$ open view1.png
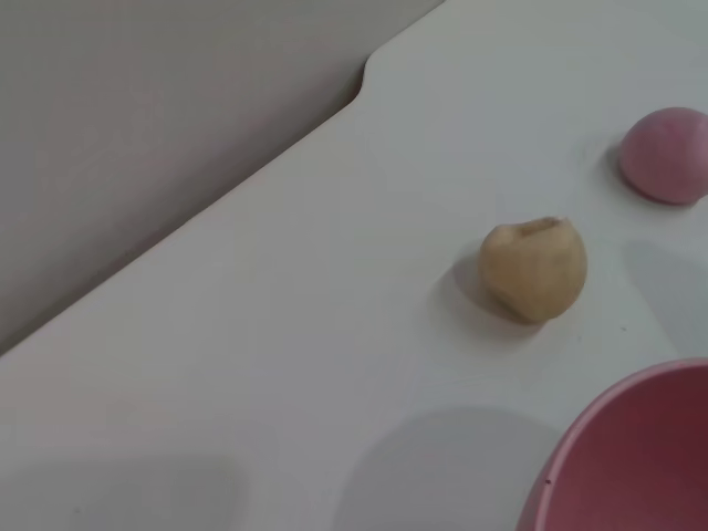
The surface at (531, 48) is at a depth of 0.532 m.
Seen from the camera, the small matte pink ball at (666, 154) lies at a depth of 0.421 m.
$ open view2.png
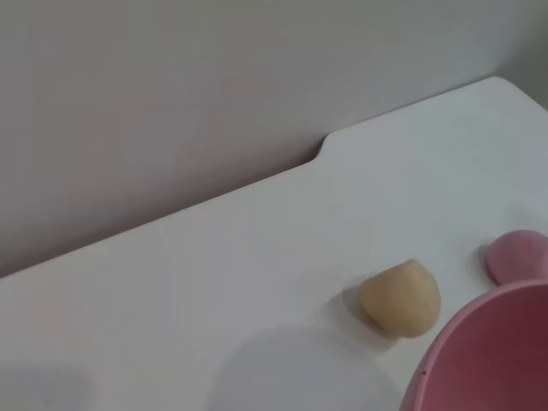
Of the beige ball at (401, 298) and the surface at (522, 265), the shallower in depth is the beige ball at (401, 298).
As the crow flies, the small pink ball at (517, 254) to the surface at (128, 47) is 0.360 m.
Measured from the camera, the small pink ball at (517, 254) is 0.456 m away.
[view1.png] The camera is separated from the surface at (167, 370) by 0.339 m.
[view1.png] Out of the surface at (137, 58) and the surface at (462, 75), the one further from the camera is the surface at (462, 75).
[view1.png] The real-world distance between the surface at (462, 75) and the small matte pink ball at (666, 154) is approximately 0.157 m.
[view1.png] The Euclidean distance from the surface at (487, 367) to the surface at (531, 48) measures 0.293 m.
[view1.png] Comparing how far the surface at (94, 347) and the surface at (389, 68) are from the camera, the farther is the surface at (389, 68).
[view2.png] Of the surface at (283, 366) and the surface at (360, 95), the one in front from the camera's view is the surface at (283, 366).
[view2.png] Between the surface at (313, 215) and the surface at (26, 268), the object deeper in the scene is the surface at (313, 215).
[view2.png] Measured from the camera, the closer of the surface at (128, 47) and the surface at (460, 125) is the surface at (128, 47).
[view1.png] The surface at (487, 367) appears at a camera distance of 0.357 m.
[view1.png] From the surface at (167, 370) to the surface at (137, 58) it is 0.153 m.
